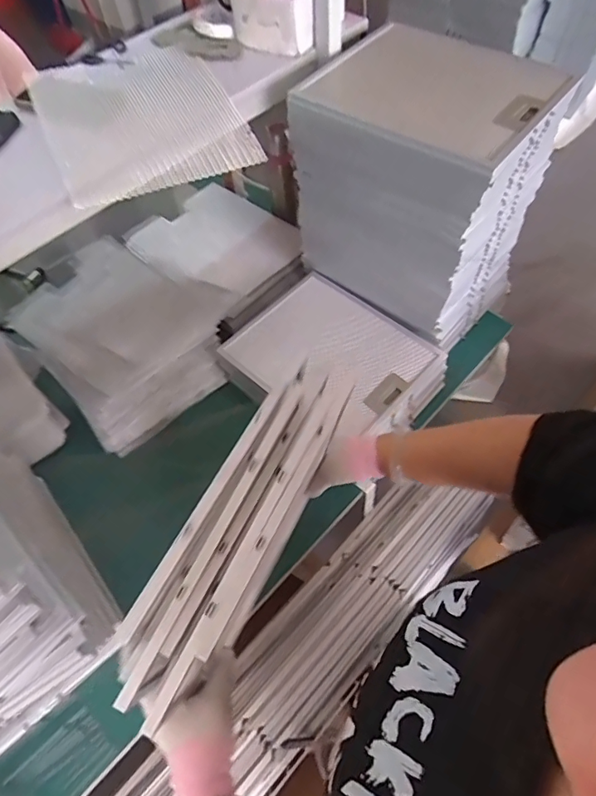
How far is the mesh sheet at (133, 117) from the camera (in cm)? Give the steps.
Edge pixels: (48, 148), (230, 99)
Real size ≈ 28.7 cm
Size in the image = √((230 - 48)² + (148 - 99)²) = 188 px
Focal length ≈ 490 px
Distance = focal length × real size / size in the image = 490 × 28.7 / 188 = 74.8 cm
